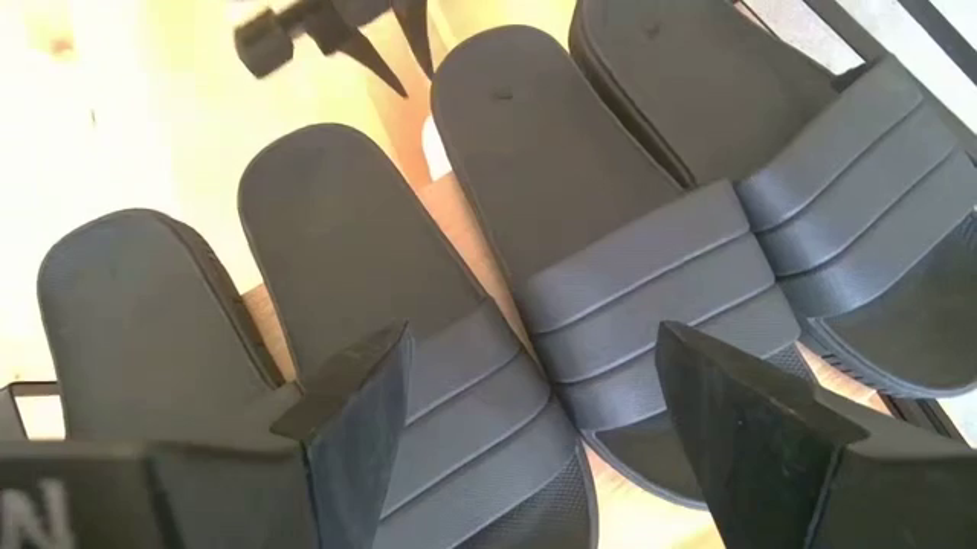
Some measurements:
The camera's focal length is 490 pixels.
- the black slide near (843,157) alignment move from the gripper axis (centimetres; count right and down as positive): (+12, -3)
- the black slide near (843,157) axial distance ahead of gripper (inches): 3
